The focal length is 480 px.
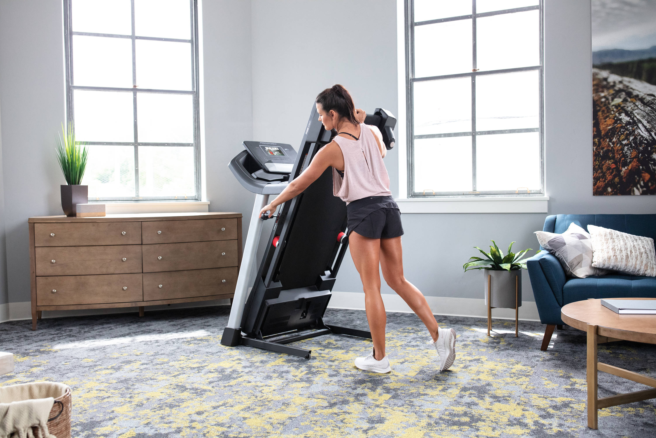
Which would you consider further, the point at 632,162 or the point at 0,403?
the point at 632,162

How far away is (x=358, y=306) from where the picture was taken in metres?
4.43

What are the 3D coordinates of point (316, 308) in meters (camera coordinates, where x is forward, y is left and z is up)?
(3.43, 0.08, -0.63)

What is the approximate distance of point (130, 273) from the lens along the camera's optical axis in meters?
3.90

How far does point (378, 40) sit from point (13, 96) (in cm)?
317

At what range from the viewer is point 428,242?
4.19 meters

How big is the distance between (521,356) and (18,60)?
453 centimetres

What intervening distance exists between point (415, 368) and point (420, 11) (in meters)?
3.17

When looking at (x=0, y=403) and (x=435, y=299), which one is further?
(x=435, y=299)

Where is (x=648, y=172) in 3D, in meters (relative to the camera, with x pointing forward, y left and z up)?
(3.59, -2.38, 0.34)

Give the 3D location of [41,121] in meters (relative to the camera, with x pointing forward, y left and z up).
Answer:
(4.19, 2.48, 0.84)

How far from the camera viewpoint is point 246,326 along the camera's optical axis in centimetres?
323

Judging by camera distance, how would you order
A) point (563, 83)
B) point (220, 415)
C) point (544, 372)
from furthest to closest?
point (563, 83), point (544, 372), point (220, 415)

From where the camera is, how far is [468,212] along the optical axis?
159 inches

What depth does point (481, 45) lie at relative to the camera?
165 inches

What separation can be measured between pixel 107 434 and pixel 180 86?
3.51 metres

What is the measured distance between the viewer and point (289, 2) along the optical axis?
4614mm

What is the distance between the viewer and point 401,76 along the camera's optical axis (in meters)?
4.34

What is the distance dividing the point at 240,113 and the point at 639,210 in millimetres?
3521

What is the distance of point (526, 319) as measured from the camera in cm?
387

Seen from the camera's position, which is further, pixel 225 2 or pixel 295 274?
pixel 225 2

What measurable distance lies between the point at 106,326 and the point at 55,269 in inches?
23.4

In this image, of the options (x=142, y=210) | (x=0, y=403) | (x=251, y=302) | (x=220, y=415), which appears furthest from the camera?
(x=142, y=210)
